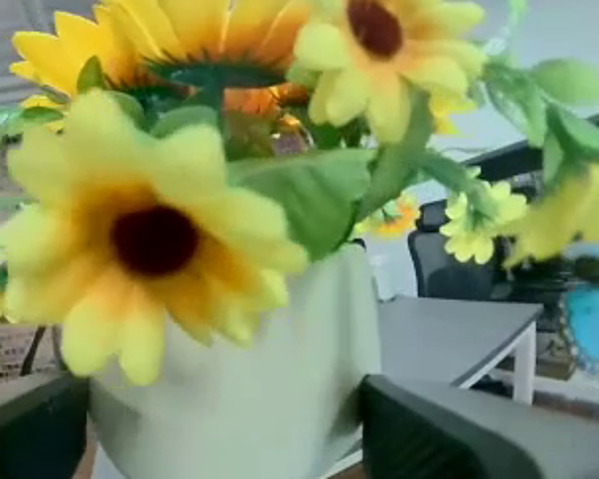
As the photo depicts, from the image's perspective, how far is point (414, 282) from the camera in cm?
222.2

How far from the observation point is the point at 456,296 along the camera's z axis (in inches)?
63.96

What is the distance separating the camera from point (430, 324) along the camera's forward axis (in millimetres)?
901

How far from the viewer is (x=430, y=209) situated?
1.745 m

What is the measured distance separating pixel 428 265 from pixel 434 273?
59mm

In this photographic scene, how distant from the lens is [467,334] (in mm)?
763

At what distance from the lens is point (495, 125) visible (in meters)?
1.531

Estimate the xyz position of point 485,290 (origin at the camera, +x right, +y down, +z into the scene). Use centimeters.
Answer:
(98.3, 26.8, 150.1)

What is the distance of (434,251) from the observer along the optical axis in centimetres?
174.9

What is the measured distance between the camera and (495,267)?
4.924 ft

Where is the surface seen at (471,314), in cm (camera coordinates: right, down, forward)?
(53.9, 22.9, 89.0)

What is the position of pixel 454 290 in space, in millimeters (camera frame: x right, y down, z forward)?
(870, 285, 1636)

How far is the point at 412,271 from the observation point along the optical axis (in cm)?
223.0
